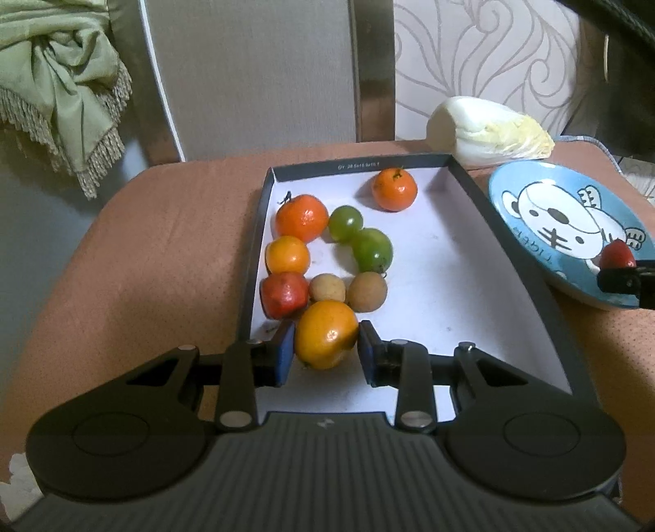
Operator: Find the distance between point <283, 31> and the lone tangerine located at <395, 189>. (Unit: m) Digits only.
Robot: 0.269
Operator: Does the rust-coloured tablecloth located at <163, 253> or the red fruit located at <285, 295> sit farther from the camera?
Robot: rust-coloured tablecloth
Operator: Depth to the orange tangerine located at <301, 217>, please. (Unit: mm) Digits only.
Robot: 221
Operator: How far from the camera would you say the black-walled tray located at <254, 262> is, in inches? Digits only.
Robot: 7.6
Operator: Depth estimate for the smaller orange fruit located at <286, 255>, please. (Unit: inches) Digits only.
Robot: 7.9
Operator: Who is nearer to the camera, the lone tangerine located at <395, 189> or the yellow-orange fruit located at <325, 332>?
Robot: yellow-orange fruit
